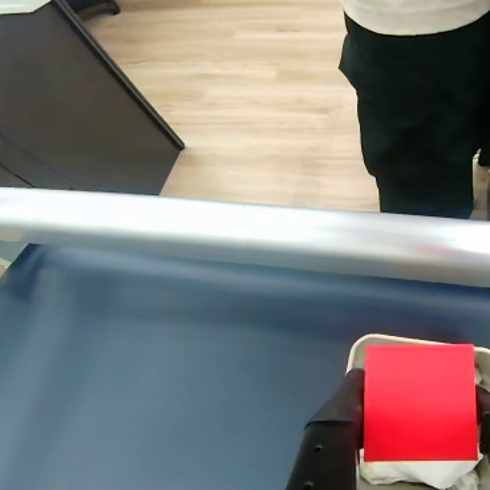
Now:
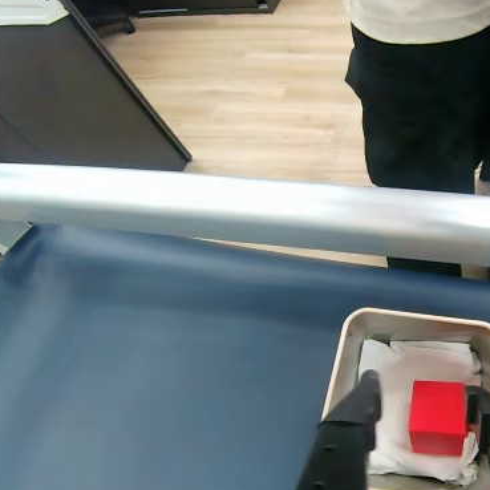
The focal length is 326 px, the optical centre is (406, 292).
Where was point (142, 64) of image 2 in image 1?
[128, 47]
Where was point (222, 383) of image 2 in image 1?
[229, 395]
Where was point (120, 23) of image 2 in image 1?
[103, 3]
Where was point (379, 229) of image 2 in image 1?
[378, 255]
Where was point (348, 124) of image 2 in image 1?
[343, 107]
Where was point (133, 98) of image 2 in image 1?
[121, 86]
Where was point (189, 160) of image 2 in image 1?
[182, 147]
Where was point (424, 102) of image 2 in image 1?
[420, 94]
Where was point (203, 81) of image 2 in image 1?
[192, 64]
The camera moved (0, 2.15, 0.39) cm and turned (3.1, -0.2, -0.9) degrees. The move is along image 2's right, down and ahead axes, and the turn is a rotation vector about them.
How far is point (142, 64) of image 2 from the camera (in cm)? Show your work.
Same point in image 1: (128, 47)
Lens distortion: too large to triangulate
Estimated depth ≈ 170.6 cm
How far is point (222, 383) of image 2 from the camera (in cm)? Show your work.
Same point in image 1: (229, 395)
Lens distortion: small
Corrected for the turn = (229, 395) rotated by (-3.1, 0.2, 0.9) degrees = (225, 412)
Disparity in y = 412 - 383 = 29 px
Pixels from centre = 412 - 292 = 120 px
Depth = (focal length × move down - pixels from centre × move ahead) / disparity = (326 × 2.15 - 120 × 0.39) / 29 = (700.9 - 46.8) / 29 = 654.1 / 29 = 22.6 cm
